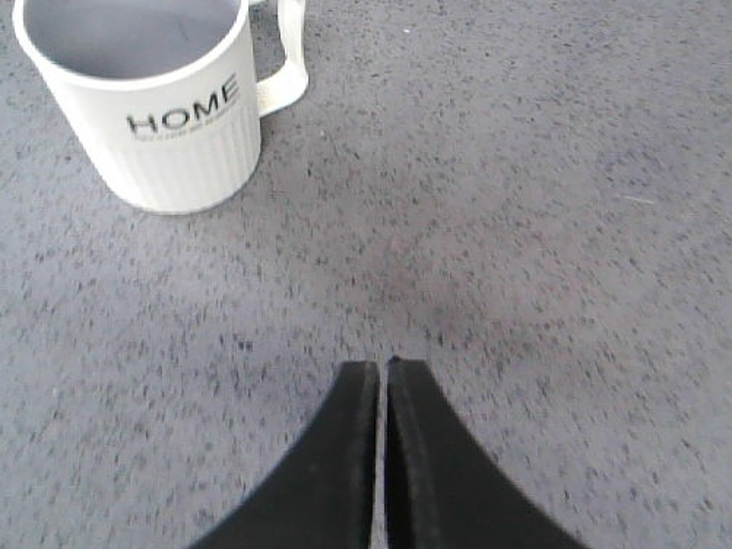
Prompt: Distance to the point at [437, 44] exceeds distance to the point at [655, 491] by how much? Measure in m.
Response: 0.093m

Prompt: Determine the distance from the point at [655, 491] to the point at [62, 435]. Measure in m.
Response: 0.235m

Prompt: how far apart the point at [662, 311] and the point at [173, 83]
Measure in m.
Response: 0.230m

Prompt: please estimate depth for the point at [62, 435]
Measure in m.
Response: 0.290m

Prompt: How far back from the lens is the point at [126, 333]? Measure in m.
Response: 0.308m

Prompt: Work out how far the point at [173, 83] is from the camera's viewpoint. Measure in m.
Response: 0.251m

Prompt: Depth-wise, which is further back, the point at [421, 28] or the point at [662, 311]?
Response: The point at [421, 28]

